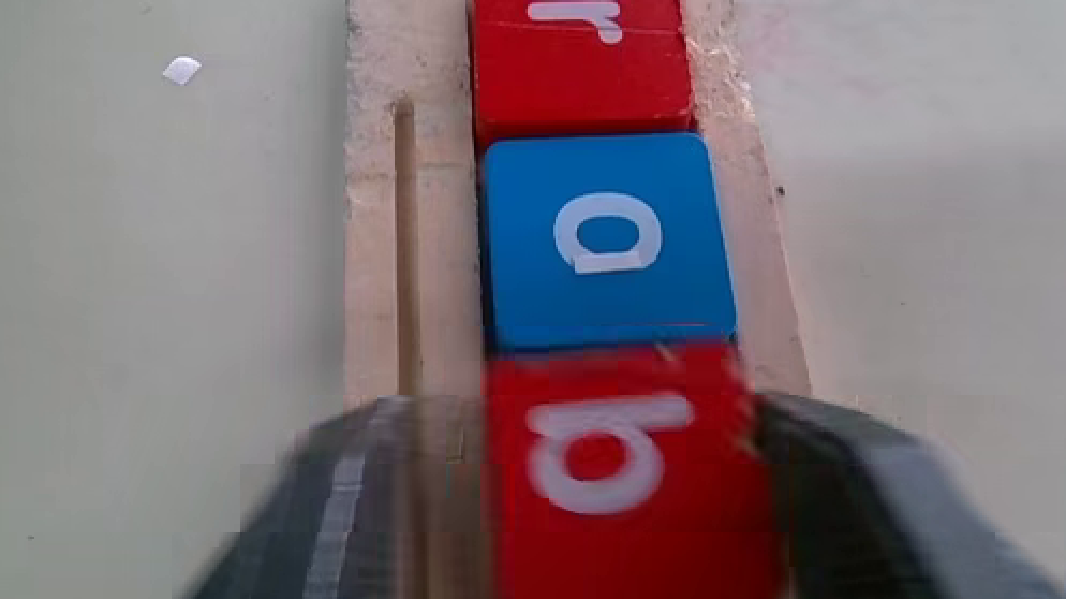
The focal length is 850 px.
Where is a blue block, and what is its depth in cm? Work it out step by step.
Pixel: (603, 222)
Endpoints: (485, 247), (721, 234)
Apparent size = √((721 - 485)² + (247 - 234)²) = 236 px
True size ≈ 3.1 cm
Distance from the camera = focal length · true size / apparent size = 850 · 3.1 / 236 = 11.2 cm
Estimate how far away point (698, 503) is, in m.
0.09
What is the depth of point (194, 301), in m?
0.12
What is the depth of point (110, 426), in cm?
11.1
